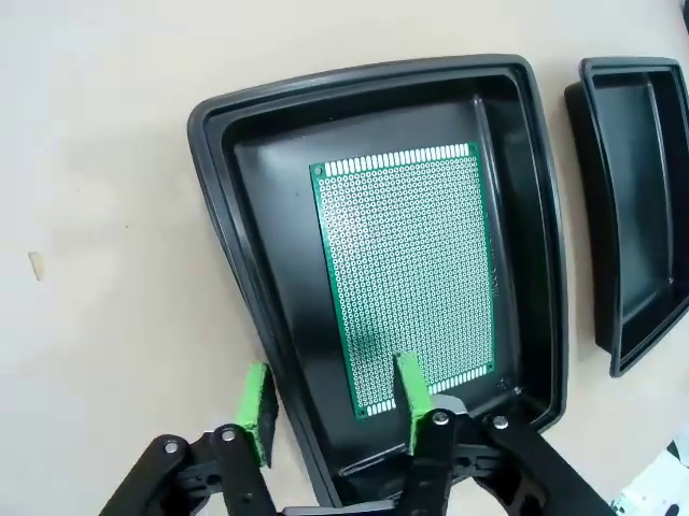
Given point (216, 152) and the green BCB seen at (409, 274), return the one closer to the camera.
point (216, 152)
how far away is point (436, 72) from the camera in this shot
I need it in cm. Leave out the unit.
12.9
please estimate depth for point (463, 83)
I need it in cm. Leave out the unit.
14.1
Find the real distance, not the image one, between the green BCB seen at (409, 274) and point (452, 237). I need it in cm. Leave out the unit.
2.7
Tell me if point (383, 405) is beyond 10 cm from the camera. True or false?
true
